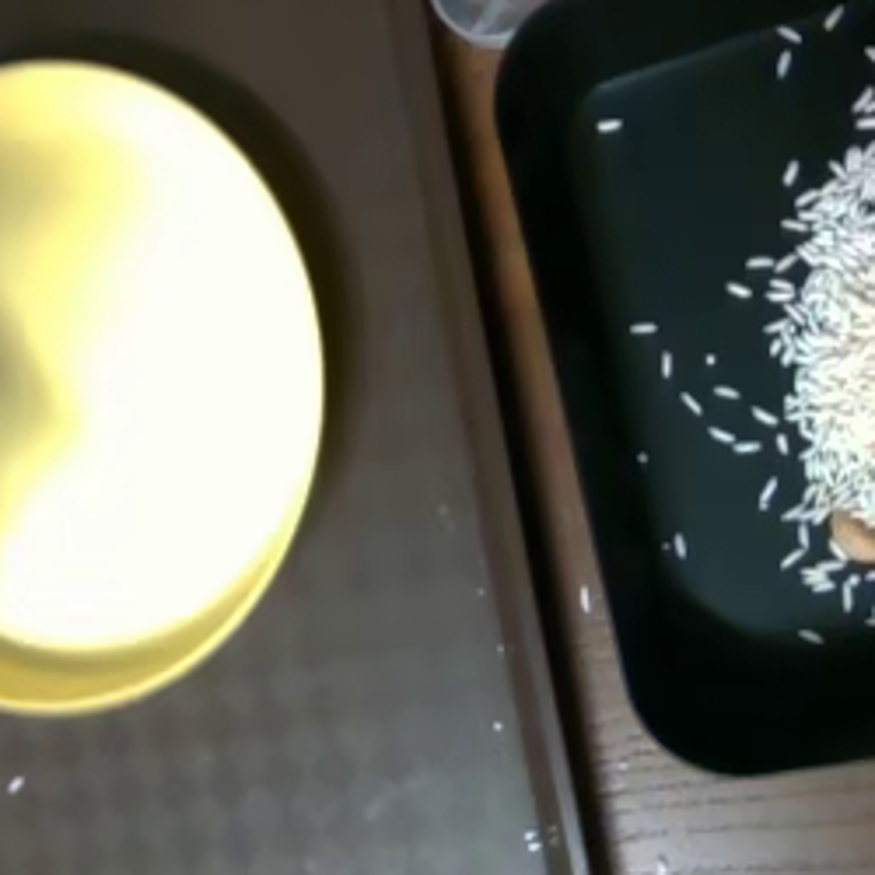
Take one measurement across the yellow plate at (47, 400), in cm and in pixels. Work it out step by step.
True span ≈ 19.4 cm
Edge pixels: (47, 64), (47, 712)
Span in the image = 712 - 64 = 648 px
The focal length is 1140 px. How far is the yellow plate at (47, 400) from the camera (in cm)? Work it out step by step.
Distance from the camera = focal length × true span / span in the image = 1140 × 19.4 / 648 = 34.1 cm
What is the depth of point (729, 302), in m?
0.292
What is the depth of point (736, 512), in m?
0.293
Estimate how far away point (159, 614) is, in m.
0.341
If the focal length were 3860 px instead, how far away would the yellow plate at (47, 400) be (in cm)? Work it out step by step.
Distance from the camera = focal length × true span / span in the image = 3860 × 19.4 / 648 = 115.6 cm
